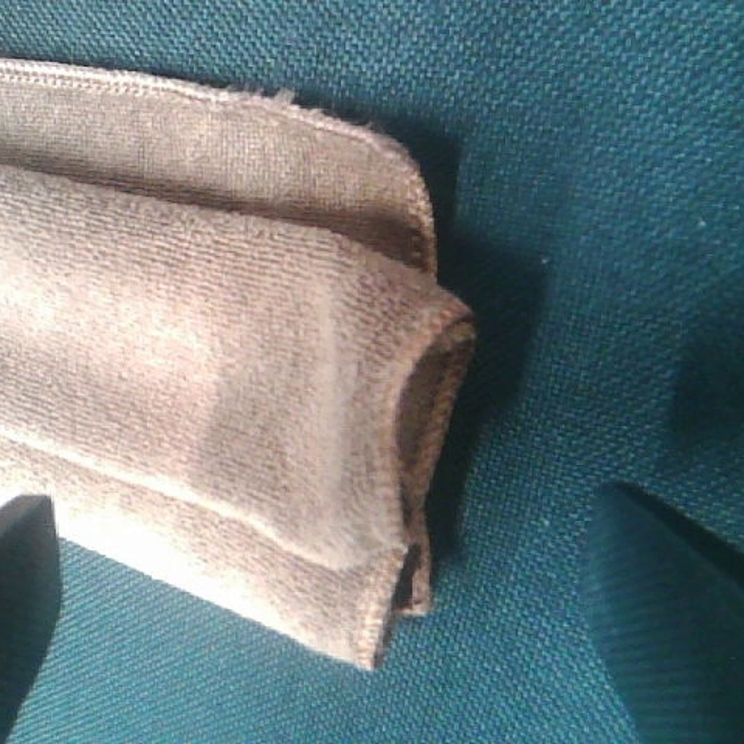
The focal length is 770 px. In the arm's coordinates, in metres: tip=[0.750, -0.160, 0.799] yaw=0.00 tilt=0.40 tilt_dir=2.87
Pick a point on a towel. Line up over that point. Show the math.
Towel: at (146, 301)
Going straight down, the gripper lands at: (402, 435)
Offset right in the image ≈ -0.042 m
Offset up in the image ≈ 0.032 m
Image right, in the arm's axes = (cos(yaw), sin(yaw)) = (cos(0.00), sin(0.00)) = (1.000, 0.000)
Image up, in the arm's axes = (-sin(yaw), cos(yaw)) = (0.000, 1.000)
Move = offset right · image right + offset up · image up = -0.042 · (1.000, 0.000) + 0.032 · (0.000, 1.000) = (-0.042, 0.032) m
Target = tip + move = (0.750, -0.160) + (-0.042, 0.032) = (0.708, -0.128) m
Distance to move = √((-0.042)² + 0.032²) = 0.053 m
Lined up to begin with (within 0.02 m)? 0.053 ≥ 0.02, so no
